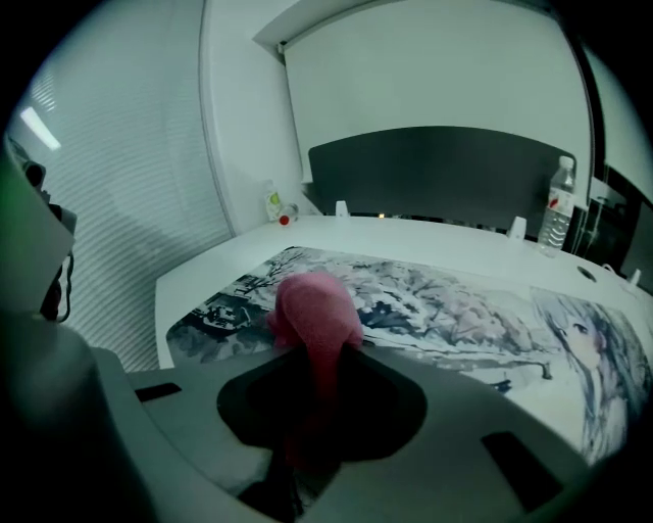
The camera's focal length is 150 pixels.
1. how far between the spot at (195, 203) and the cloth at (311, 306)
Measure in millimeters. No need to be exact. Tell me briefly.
approx 629 millimetres
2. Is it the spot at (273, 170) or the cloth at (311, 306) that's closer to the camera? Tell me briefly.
The cloth at (311, 306) is closer.
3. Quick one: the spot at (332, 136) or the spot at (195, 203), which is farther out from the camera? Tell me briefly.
I think the spot at (332, 136).
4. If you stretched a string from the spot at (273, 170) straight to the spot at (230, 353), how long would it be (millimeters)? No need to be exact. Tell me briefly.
roughly 760 millimetres
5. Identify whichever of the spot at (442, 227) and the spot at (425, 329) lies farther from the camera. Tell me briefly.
I'd go with the spot at (442, 227).
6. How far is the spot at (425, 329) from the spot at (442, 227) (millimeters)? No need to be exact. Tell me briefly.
Just about 342 millimetres.
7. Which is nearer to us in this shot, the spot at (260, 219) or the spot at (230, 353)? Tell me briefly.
The nearer one is the spot at (230, 353).
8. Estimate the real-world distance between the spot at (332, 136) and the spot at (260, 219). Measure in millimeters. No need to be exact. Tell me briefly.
Straight line: 489 millimetres.
